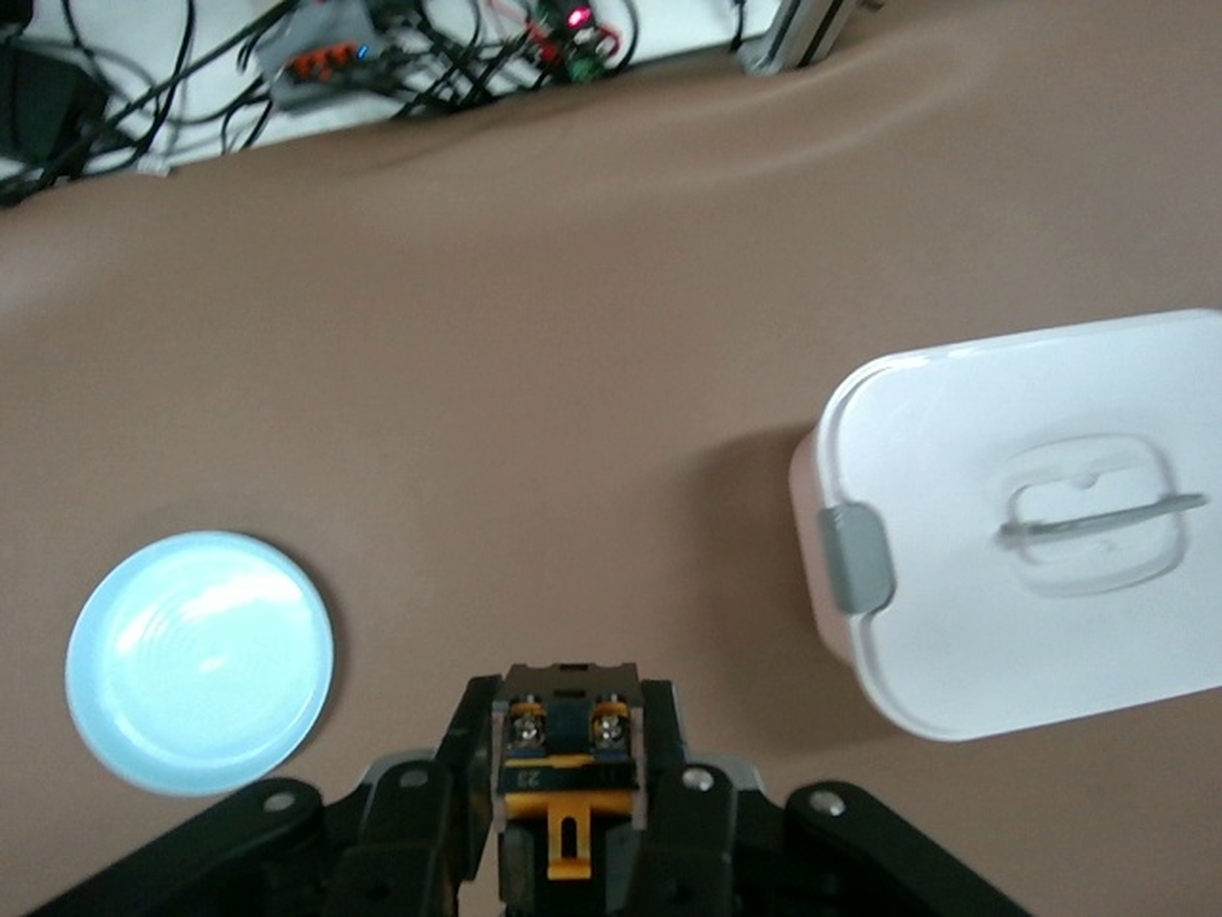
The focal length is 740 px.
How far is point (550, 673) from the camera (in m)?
0.153
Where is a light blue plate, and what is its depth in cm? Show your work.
Location: (201, 650)
Opposite edges: (67, 662), (331, 662)
Size in pixels = 331 - 67 = 264 px
True size ≈ 18.5 cm
Depth = focal length × true size / size in pixels = 740 × 18.5 / 264 = 51.9 cm
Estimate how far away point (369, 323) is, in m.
0.584
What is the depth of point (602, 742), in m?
0.137
